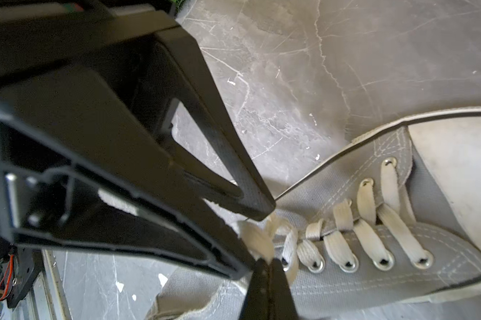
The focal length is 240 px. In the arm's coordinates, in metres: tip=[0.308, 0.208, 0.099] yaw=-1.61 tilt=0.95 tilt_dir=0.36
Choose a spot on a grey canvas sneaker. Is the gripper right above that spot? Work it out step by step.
Grey canvas sneaker: pixel (455, 198)
Spot straight below the gripper: (300, 263)
Gap right in the image ≈ 0.074 m
Gap up in the image ≈ 0.028 m
Image right, in the arm's axes = (cos(yaw), sin(yaw)) = (cos(-1.61), sin(-1.61)) = (-0.039, -0.999)
Image up, in the arm's axes = (-sin(yaw), cos(yaw)) = (0.999, -0.039)
Move = gap right × image right + gap up × image up = 0.074 × (-0.039, -0.999) + 0.028 × (0.999, -0.039) = (0.025, -0.075) m
Goal = tip + move = (0.308, 0.208) + (0.025, -0.075) = (0.333, 0.133) m
Length of the move = √(0.025² + (-0.075)²) = 0.079 m
Lined up (within 0.02 m)? 0.079 ≥ 0.02, so no
